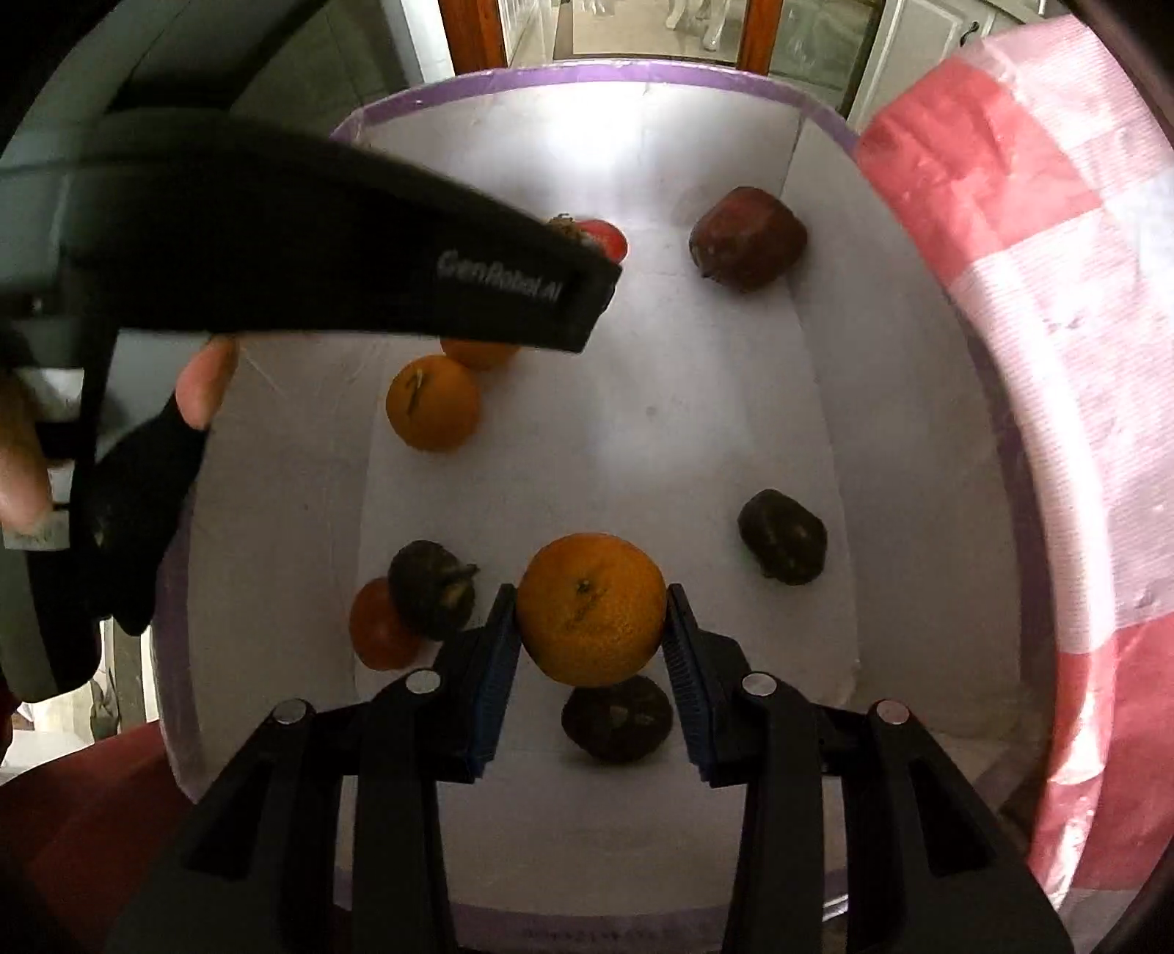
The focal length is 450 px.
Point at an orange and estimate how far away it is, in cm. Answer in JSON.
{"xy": [588, 591], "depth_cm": 10.0}
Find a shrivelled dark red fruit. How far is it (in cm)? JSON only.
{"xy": [748, 240], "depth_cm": 19.7}
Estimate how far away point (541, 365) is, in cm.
22.0
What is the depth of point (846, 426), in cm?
18.6
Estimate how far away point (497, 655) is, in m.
0.09
